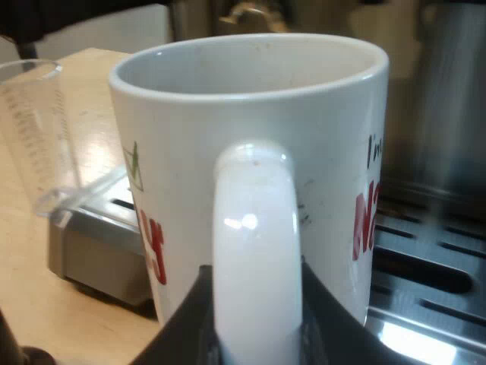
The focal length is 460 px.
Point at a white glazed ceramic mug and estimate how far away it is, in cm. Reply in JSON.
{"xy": [274, 100], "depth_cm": 10.8}
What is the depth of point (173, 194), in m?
0.125
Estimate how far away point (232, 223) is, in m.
0.088
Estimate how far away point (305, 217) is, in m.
0.129
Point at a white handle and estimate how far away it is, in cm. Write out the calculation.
Position in the image: (257, 281)
Edge pixels: (213, 252), (300, 252)
Apparent size = 300 - 213 = 87 px
Physical size ≈ 1.7 cm
Distance = focal length * physical size / apparent size = 460 * 1.7 / 87 = 9.0 cm
